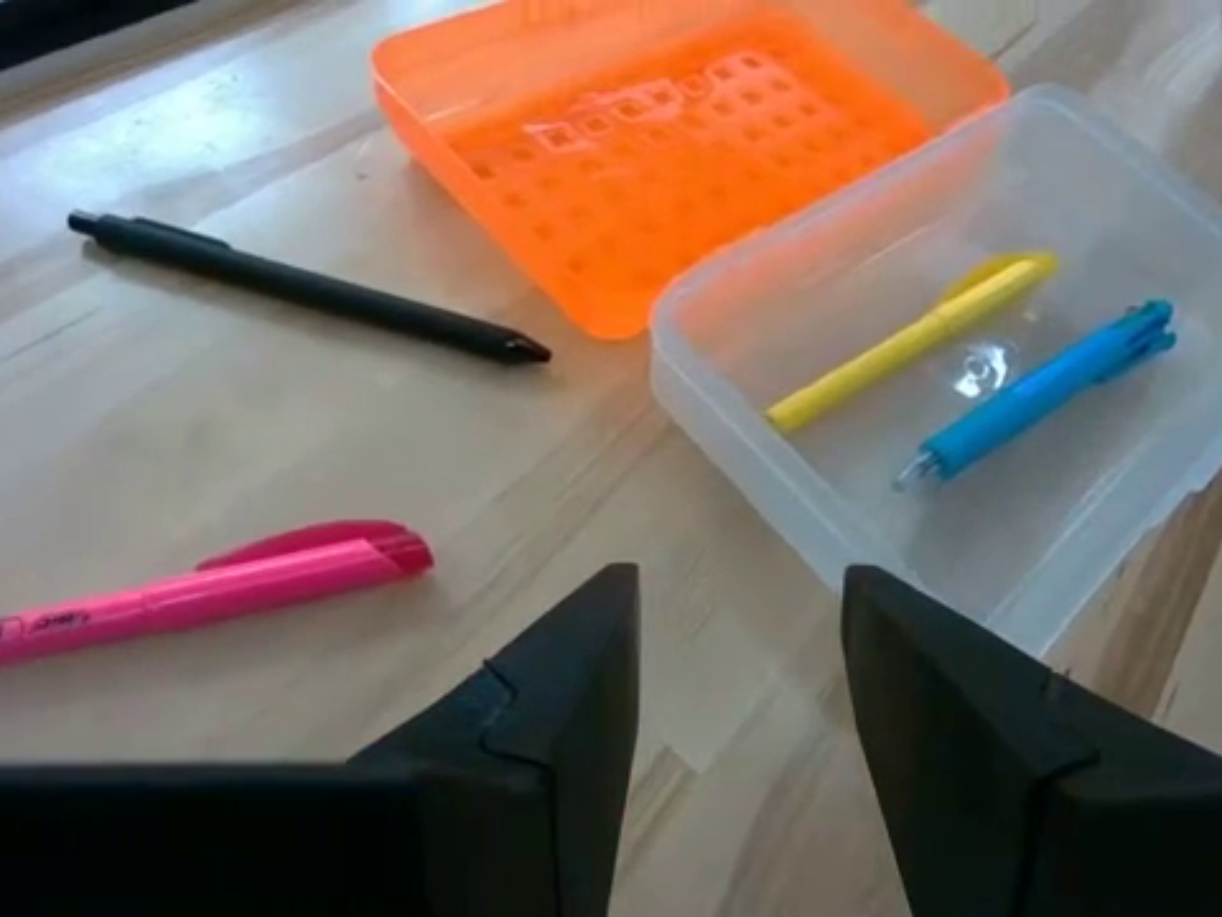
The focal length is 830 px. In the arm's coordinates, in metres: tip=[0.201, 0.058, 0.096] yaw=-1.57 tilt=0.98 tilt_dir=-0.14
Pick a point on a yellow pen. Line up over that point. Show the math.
Yellow pen: pixel (1009, 276)
Where the gripper would land: (635, 798)
Error right in the picture ~ 0.127 m
Error up in the picture ~ 0.180 m
Picture right, in the arm's axes = (cos(yaw), sin(yaw)) = (cos(-1.57), sin(-1.57)) = (0.001, -1.000)
Picture up, in the arm's axes = (-sin(yaw), cos(yaw)) = (1.000, 0.001)
Move = error right * picture right + error up * picture up = 0.127 * (0.001, -1.000) + 0.180 * (1.000, 0.001) = (0.180, -0.127) m
Target = tip + move = (0.201, 0.058) + (0.180, -0.127) = (0.381, -0.069) m
Distance to move = sqrt(0.180**2 + (-0.127)**2) = 0.220 m
Already lined up (within 0.02 m)? 0.220 >= 0.02, so no
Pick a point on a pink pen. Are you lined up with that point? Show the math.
Pink pen: pixel (319, 561)
Where the gripper would land: (635, 798)
Error right in the picture ~ -0.079 m
Error up in the picture ~ 0.047 m
Picture right, in the arm's axes = (cos(yaw), sin(yaw)) = (cos(-1.57), sin(-1.57)) = (0.001, -1.000)
Picture up, in the arm's axes = (-sin(yaw), cos(yaw)) = (1.000, 0.001)
Move = error right * picture right + error up * picture up = -0.079 * (0.001, -1.000) + 0.047 * (1.000, 0.001) = (0.047, 0.079) m
Target = tip + move = (0.201, 0.058) + (0.047, 0.079) = (0.248, 0.137) m
Distance to move = sqrt(0.047**2 + 0.079**2) = 0.092 m
Lined up (within 0.02 m)? 0.092 >= 0.02, so no
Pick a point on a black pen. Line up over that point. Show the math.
Black pen: pixel (138, 238)
Where the gripper would land: (635, 798)
Error right in the picture ~ -0.153 m
Error up in the picture ~ 0.145 m
Picture right, in the arm's axes = (cos(yaw), sin(yaw)) = (cos(-1.57), sin(-1.57)) = (0.001, -1.000)
Picture up, in the arm's axes = (-sin(yaw), cos(yaw)) = (1.000, 0.001)
Move = error right * picture right + error up * picture up = -0.153 * (0.001, -1.000) + 0.145 * (1.000, 0.001) = (0.145, 0.153) m
Target = tip + move = (0.201, 0.058) + (0.145, 0.153) = (0.346, 0.211) m
Distance to move = sqrt(0.145**2 + 0.153**2) = 0.211 m
Already lined up (within 0.02 m)? 0.211 >= 0.02, so no
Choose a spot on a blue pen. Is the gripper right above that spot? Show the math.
Blue pen: pixel (1121, 345)
Where the gripper would land: (635, 798)
Error right in the picture ~ 0.163 m
Error up in the picture ~ 0.152 m
Picture right, in the arm's axes = (cos(yaw), sin(yaw)) = (cos(-1.57), sin(-1.57)) = (0.001, -1.000)
Picture up, in the arm's axes = (-sin(yaw), cos(yaw)) = (1.000, 0.001)
Move = error right * picture right + error up * picture up = 0.163 * (0.001, -1.000) + 0.152 * (1.000, 0.001) = (0.152, -0.163) m
Target = tip + move = (0.201, 0.058) + (0.152, -0.163) = (0.353, -0.105) m
Distance to move = sqrt(0.152**2 + (-0.163)**2) = 0.223 m
Lined up (within 0.02 m)? 0.223 >= 0.02, so no
